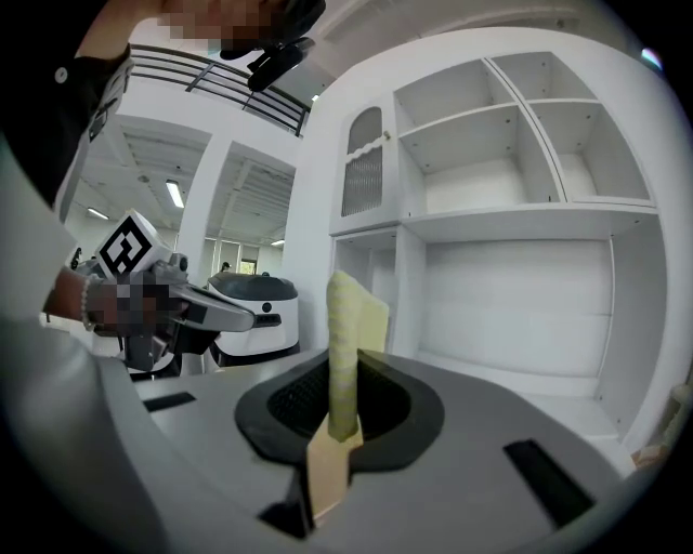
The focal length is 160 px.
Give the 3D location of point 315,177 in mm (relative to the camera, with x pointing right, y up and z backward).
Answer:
(-277, 854, -1345)

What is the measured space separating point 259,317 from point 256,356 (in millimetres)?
212

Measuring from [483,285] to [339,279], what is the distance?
594 mm

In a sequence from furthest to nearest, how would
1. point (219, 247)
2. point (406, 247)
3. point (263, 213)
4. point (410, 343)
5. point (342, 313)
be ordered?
1. point (219, 247)
2. point (263, 213)
3. point (410, 343)
4. point (406, 247)
5. point (342, 313)

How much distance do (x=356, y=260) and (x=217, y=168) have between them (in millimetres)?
1563

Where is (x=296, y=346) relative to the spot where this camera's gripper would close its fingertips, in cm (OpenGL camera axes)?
(-30.6, -41.6, -83.7)

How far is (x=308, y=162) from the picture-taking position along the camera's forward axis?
1502 millimetres

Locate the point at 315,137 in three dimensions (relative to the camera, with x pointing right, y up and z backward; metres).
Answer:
(-0.336, 1.478, -1.481)

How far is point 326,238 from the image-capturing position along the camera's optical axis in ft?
3.692

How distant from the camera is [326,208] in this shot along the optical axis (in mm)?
1167

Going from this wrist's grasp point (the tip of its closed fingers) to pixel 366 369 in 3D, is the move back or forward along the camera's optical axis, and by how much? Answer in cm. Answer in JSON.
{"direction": "back", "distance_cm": 2.3}

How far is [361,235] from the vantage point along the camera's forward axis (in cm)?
53.1

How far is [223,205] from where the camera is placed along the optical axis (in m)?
2.885

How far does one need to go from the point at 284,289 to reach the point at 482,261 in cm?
94.6

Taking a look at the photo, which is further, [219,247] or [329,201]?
[219,247]

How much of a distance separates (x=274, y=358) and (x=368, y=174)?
0.998m

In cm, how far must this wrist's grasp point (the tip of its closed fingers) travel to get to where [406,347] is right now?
46.7

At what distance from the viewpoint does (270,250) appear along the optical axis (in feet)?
17.780

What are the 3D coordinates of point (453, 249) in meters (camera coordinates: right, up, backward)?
(0.397, 0.084, -0.539)

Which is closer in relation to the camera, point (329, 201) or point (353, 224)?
point (353, 224)

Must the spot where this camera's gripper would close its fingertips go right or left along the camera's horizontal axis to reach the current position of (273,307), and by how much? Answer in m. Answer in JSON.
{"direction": "left", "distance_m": 0.386}

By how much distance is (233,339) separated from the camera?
0.671 metres

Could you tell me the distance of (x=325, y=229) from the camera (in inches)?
45.17

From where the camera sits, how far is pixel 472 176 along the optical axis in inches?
18.48

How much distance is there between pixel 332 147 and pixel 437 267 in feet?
4.326

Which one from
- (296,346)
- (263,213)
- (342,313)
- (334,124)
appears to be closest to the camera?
(342,313)

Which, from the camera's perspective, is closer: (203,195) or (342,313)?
(342,313)
